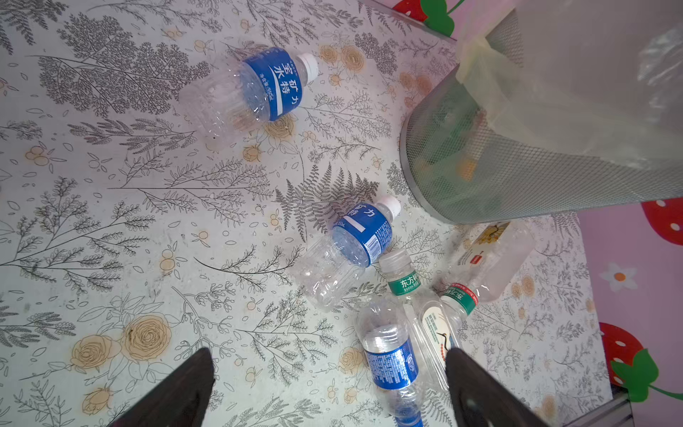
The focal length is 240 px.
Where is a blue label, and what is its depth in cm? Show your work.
Position in the image: (274, 66)
Edges: (263, 88), (298, 73)
Size in the image = sqrt((298 - 263)^2 + (88 - 73)^2) = 38 px
True size: about 4.4 cm
Distance = focal length * true size / size in the image = 240 * 4.4 / 38 = 27.8 cm
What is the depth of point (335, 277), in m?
0.313
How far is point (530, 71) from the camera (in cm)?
18.0
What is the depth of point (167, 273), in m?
0.244
